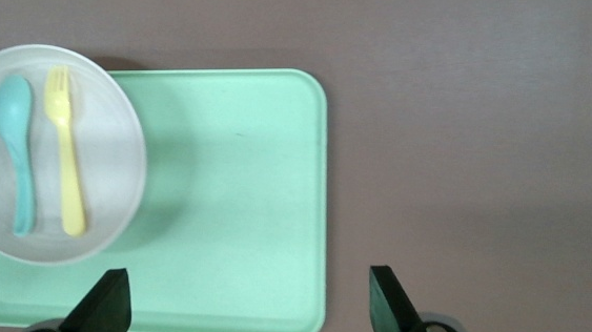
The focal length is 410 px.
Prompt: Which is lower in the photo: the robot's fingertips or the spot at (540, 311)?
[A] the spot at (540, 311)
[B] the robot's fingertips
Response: [A]

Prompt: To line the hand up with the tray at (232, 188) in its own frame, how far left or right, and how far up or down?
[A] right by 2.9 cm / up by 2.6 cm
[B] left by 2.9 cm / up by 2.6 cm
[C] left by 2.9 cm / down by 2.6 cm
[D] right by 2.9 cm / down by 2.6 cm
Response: [C]

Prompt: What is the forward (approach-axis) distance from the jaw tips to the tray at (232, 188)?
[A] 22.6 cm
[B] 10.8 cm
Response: [A]

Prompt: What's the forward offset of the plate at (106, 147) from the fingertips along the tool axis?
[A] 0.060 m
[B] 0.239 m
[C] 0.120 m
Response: [B]

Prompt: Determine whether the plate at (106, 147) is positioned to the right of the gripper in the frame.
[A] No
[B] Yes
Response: [A]

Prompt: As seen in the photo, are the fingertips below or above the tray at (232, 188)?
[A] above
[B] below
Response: [B]

